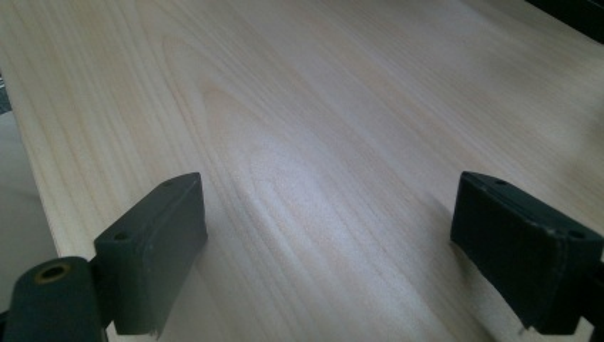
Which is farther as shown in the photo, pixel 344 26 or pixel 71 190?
pixel 344 26

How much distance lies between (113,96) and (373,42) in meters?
0.120

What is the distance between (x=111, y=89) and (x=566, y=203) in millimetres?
183

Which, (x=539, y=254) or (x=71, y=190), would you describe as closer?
(x=539, y=254)

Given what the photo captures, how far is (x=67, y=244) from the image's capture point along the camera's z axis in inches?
4.02

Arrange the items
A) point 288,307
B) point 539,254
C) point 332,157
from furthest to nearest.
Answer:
point 332,157 > point 288,307 > point 539,254

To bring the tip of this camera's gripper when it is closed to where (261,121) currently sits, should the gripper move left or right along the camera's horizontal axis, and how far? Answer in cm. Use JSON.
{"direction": "left", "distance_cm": 2.5}

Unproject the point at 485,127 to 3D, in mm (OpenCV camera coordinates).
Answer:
(73, -17, 122)

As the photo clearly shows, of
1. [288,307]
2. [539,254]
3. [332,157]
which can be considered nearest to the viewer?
[539,254]

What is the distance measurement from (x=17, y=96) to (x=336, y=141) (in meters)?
0.138

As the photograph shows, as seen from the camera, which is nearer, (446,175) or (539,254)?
(539,254)

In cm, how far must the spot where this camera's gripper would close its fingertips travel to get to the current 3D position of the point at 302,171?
1.2

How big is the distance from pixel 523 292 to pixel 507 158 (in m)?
0.065

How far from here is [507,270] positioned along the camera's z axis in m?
0.069

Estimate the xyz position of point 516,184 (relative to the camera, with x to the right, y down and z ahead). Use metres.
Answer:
(0.077, 0.005, 0.110)

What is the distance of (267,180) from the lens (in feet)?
0.368

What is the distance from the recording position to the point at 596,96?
128mm

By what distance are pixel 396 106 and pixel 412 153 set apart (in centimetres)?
2.3

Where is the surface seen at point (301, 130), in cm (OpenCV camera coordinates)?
(0.0, -1.6, 12.3)

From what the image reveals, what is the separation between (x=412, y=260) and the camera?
9.8cm

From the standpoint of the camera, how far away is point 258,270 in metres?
0.097

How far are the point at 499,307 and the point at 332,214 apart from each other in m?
0.056

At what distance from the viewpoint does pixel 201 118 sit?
126 millimetres

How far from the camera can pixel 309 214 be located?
0.347 ft

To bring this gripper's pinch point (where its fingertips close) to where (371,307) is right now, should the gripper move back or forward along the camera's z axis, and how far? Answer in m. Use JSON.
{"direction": "back", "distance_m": 0.021}

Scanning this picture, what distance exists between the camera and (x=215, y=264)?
9.8 centimetres

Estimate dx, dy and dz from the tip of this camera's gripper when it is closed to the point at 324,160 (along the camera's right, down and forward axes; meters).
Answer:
(0.000, -0.012, 0.004)
